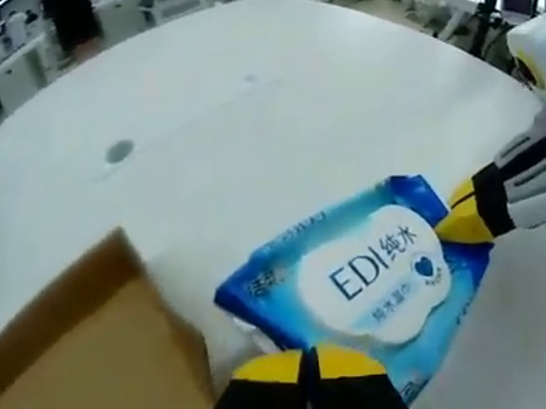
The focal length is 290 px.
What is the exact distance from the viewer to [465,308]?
0.142 meters

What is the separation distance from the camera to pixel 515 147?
147mm

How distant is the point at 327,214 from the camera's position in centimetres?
16.7

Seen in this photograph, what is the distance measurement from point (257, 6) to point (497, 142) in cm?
75.8

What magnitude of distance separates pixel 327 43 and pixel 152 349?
546mm

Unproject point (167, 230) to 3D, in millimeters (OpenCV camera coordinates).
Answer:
(-95, 22, 248)

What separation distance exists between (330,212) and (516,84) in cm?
58.6

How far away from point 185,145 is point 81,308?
20.6cm

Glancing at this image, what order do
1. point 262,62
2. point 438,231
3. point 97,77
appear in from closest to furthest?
point 438,231 < point 262,62 < point 97,77

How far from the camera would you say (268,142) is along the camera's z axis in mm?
306

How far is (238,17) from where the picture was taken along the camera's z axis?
650 mm

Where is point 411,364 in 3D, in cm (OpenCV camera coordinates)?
(6.8, 8.2, 11.9)

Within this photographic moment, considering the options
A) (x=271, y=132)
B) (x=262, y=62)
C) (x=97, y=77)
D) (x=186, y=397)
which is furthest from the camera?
(x=97, y=77)

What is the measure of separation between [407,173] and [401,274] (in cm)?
15.1

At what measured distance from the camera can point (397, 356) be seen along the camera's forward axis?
0.120m

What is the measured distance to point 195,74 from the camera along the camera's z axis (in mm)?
436

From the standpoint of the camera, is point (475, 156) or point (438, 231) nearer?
point (438, 231)

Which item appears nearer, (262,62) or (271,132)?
(271,132)

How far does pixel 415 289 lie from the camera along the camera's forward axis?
0.469 feet

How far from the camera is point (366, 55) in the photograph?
446 mm

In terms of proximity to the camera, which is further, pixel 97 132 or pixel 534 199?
pixel 97 132

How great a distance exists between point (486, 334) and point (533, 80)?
0.184 metres

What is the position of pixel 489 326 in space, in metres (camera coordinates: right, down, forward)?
(0.165, 0.094, 0.163)
